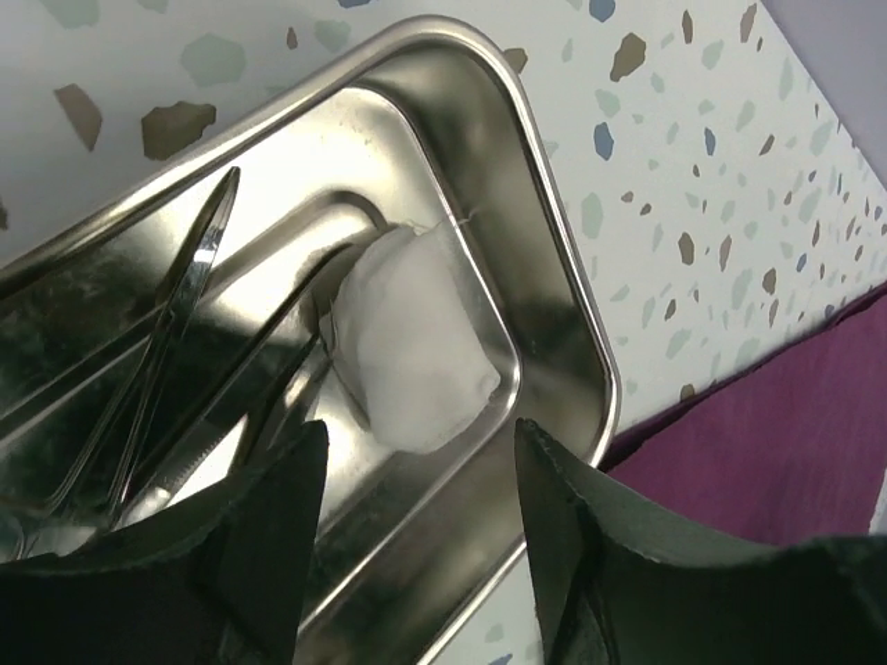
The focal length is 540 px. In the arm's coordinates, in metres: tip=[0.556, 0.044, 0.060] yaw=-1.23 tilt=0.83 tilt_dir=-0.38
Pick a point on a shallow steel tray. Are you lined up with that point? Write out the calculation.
Shallow steel tray: pixel (413, 130)
Where the gripper would land if it went straight down: (375, 398)
Offset right in the picture ~ 0.022 m
Offset up in the picture ~ 0.081 m
Picture right, in the arm's axes = (cos(yaw), sin(yaw)) = (cos(-1.23), sin(-1.23)) = (0.334, -0.942)
Picture up, in the arm's axes = (-sin(yaw), cos(yaw)) = (0.942, 0.334)
Move = offset right * picture right + offset up * picture up = 0.022 * (0.334, -0.942) + 0.081 * (0.942, 0.334) = (0.084, 0.006) m
Target = tip + move = (0.556, 0.044) + (0.084, 0.006) = (0.640, 0.050) m
Distance to move = sqrt(0.084**2 + 0.006**2) = 0.084 m
Lined up (within 0.02 m)? 0.084 >= 0.02, so no
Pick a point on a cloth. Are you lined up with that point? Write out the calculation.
Cloth: pixel (410, 360)
Where the gripper would land if it went straight down: (375, 398)
Offset right in the picture ~ 0.012 m
Offset up in the picture ~ 0.010 m
Picture right, in the arm's axes = (cos(yaw), sin(yaw)) = (cos(-1.23), sin(-1.23)) = (0.334, -0.942)
Picture up, in the arm's axes = (-sin(yaw), cos(yaw)) = (0.942, 0.334)
Move = offset right * picture right + offset up * picture up = 0.012 * (0.334, -0.942) + 0.010 * (0.942, 0.334) = (0.013, -0.008) m
Target = tip + move = (0.556, 0.044) + (0.013, -0.008) = (0.569, 0.036) m
Distance to move = sqrt(0.013**2 + (-0.008)**2) = 0.015 m
Lined up (within 0.02 m)? 0.015 < 0.02, so yes
